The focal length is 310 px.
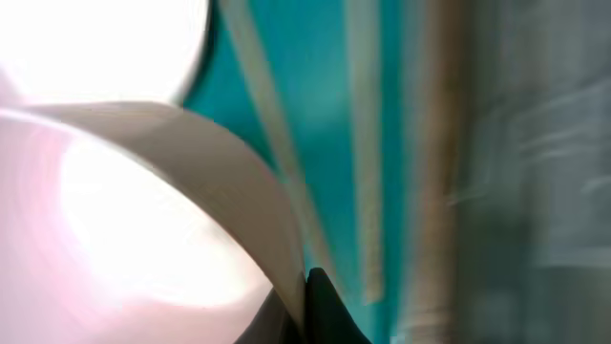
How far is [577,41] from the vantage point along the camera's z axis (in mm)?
161

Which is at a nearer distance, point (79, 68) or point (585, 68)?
point (585, 68)

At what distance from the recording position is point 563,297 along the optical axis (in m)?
0.182

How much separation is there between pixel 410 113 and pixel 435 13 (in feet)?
0.183

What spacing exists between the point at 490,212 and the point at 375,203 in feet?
0.220

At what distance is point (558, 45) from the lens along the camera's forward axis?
0.163 meters

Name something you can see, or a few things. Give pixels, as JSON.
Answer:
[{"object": "small pink bowl", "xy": [124, 210]}]

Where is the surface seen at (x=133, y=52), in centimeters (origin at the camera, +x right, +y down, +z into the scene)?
(-11.0, -7.7, 19.9)

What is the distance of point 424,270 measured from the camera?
7.69 inches

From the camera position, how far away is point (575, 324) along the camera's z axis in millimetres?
184

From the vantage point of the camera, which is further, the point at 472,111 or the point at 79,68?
the point at 79,68

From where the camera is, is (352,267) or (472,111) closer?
(472,111)

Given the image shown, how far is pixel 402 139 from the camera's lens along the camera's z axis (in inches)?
7.17

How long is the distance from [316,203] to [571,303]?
0.162m

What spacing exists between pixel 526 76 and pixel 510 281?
0.120 meters

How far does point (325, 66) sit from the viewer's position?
0.607 feet

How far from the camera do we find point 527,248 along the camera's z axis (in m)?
0.182

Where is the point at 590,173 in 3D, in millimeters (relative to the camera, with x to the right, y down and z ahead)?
(160, 2, 170)
